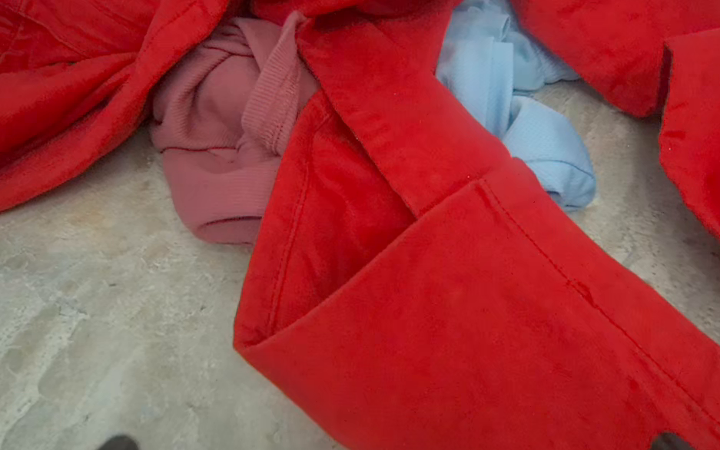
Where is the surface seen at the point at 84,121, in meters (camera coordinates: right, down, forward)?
(-0.170, -0.062, 0.330)

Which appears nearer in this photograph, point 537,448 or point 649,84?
point 537,448

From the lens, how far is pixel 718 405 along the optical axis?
0.14 m

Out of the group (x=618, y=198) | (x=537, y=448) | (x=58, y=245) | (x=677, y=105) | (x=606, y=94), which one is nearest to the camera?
(x=537, y=448)

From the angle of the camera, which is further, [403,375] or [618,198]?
[618,198]

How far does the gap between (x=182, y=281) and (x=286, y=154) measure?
0.08 m

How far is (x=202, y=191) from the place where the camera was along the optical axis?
258 millimetres

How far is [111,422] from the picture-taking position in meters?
0.21

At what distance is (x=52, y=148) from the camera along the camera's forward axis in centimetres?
31.3

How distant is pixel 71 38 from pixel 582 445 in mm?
376

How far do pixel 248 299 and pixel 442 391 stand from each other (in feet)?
0.25

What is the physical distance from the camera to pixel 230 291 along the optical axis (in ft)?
0.81

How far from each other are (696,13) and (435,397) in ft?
0.88

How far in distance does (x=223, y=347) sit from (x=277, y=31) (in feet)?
0.47

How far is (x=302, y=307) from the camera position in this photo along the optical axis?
19.9 cm

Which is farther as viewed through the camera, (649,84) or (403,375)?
(649,84)

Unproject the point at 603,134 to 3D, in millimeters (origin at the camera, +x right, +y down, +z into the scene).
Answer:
(146, -51, 295)

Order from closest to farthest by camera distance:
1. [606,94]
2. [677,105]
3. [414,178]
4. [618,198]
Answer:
[414,178] < [677,105] < [618,198] < [606,94]

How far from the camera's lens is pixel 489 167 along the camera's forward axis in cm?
19.9

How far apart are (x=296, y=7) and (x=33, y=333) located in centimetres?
18.4

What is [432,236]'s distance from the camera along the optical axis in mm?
182

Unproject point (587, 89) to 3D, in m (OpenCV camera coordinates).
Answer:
(0.152, -0.085, 0.326)
